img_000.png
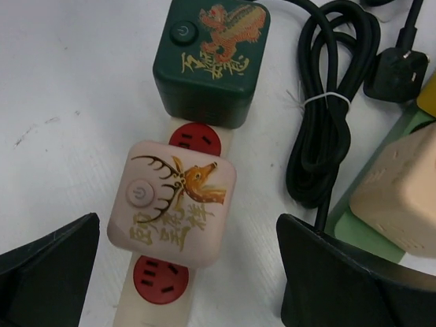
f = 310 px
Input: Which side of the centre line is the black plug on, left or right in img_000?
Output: right
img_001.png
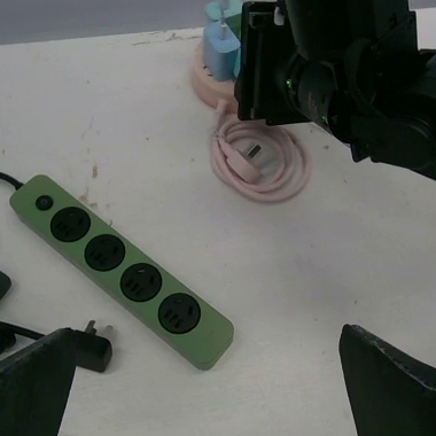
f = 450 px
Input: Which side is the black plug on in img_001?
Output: left
